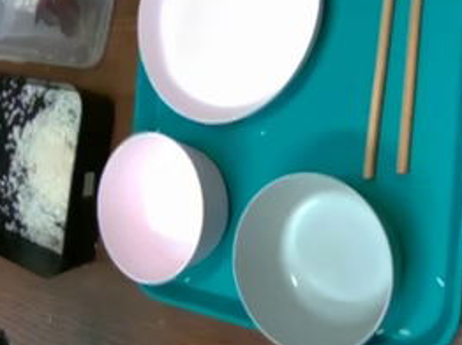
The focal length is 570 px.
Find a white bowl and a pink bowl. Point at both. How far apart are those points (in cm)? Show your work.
White bowl: pixel (314, 264), depth: about 41.6 cm
Pink bowl: pixel (161, 190), depth: about 49.3 cm
Difference across the image: about 13.7 cm
Depth difference = 49.3 - 41.6 = 7.7 cm
Total distance = sqrt(difference across the image^2 + depth difference^2) = sqrt(13.7^2 + 7.7^2) = 15.7 cm
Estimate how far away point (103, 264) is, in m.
0.554
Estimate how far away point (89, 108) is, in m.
0.528
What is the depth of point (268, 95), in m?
0.440
